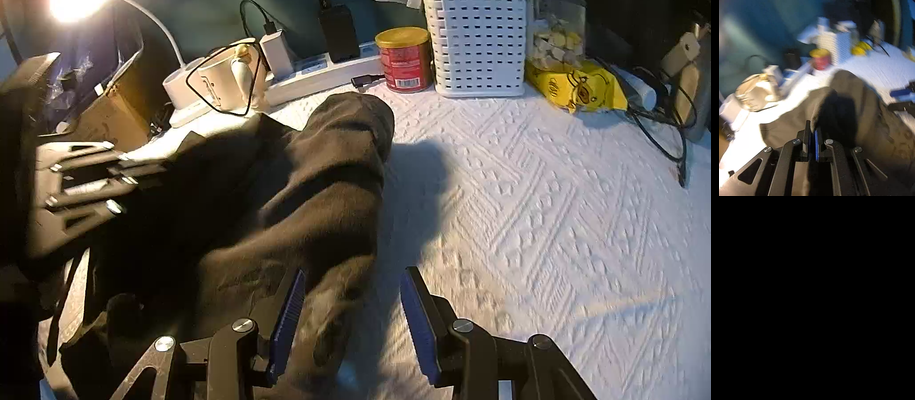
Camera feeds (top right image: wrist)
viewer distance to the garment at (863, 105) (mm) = 158
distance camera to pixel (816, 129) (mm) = 99
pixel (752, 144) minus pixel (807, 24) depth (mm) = -52
